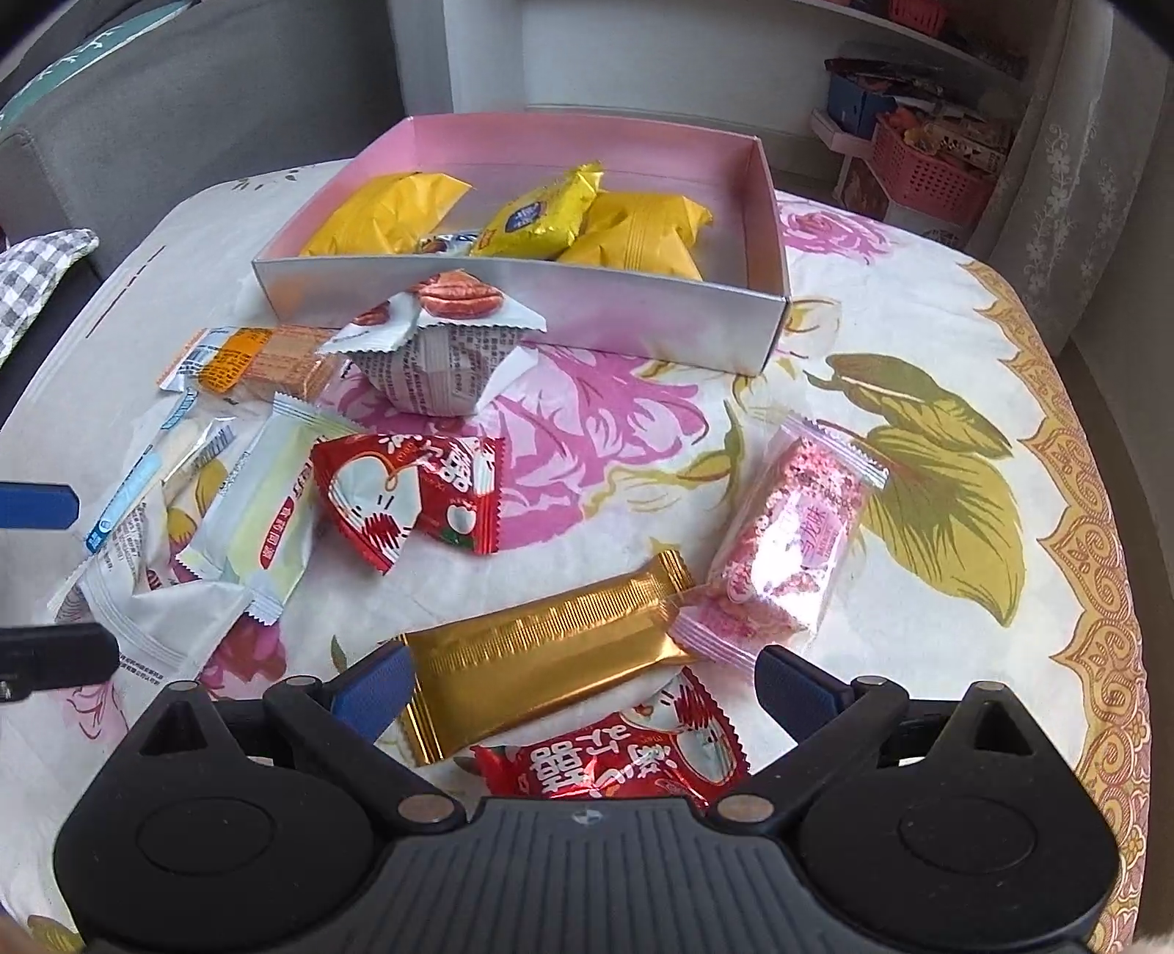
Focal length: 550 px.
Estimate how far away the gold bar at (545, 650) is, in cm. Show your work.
True span: about 3.4 cm
Edges: (529, 603), (564, 706)
Span in the image = sqrt((564 - 529)^2 + (706 - 603)^2) = 109 px
Depth = focal length * true span / span in the image = 550 * 3.4 / 109 = 17.2 cm
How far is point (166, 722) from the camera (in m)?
0.06
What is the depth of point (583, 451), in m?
0.21
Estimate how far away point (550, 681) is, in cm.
15.9
